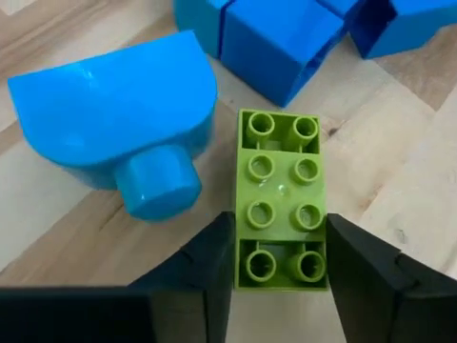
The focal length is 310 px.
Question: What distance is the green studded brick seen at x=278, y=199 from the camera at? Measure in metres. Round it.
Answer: 0.10 metres

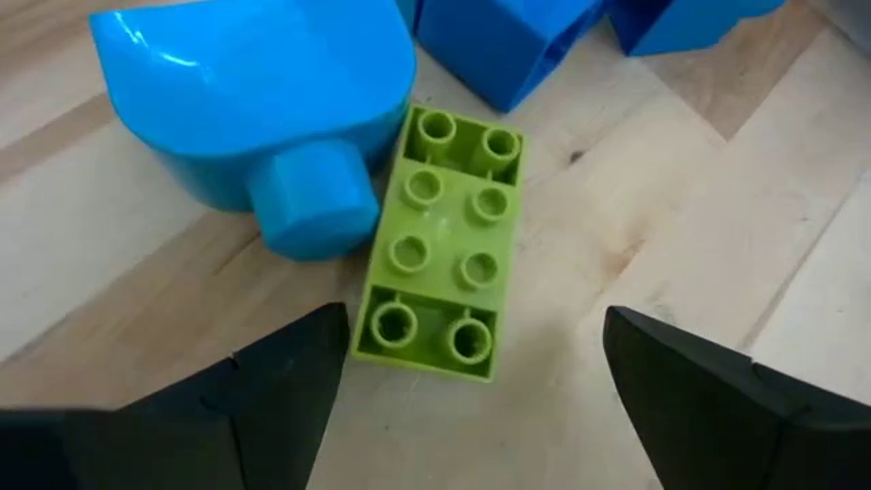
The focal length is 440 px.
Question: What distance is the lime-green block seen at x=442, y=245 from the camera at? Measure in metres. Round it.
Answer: 0.10 metres

